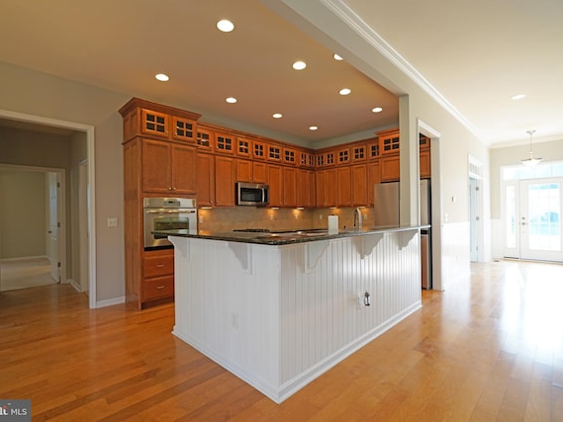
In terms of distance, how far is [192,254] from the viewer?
9.15 ft

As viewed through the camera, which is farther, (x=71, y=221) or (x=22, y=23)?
(x=71, y=221)

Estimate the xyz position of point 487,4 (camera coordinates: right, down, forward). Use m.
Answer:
(1.74, -1.74, 2.52)

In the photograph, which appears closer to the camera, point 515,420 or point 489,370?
point 515,420

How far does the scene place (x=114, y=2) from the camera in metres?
2.41

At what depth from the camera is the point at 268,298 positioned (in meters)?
2.02

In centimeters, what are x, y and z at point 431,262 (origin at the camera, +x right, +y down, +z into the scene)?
(243, 83, 483)

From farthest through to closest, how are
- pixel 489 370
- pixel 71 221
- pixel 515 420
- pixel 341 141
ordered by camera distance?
1. pixel 341 141
2. pixel 71 221
3. pixel 489 370
4. pixel 515 420

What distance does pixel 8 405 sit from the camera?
6.29 feet

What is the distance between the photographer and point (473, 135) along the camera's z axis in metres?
6.56

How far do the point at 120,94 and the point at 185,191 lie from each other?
1652 mm

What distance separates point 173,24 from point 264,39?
0.85 metres

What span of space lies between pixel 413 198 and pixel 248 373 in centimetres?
284

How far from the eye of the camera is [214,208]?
17.3 ft

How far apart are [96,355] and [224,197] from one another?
122 inches

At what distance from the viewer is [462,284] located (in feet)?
16.8

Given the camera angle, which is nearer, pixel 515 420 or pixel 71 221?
pixel 515 420

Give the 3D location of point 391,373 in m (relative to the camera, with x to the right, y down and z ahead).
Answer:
(0.84, 1.23, 2.27)

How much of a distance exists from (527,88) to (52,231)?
342 inches

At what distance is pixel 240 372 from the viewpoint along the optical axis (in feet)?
7.31

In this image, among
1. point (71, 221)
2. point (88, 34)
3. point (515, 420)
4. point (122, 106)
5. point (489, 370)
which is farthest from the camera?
point (71, 221)

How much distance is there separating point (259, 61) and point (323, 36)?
3.80 ft

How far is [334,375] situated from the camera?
224 cm
